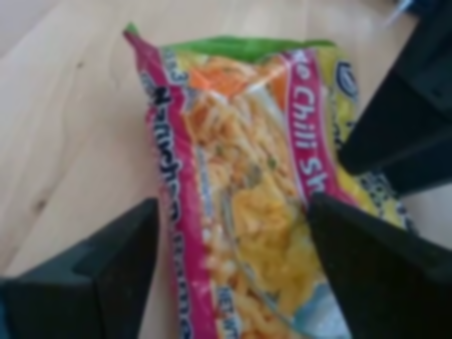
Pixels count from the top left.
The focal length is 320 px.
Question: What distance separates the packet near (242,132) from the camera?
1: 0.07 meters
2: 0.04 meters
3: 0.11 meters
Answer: 3

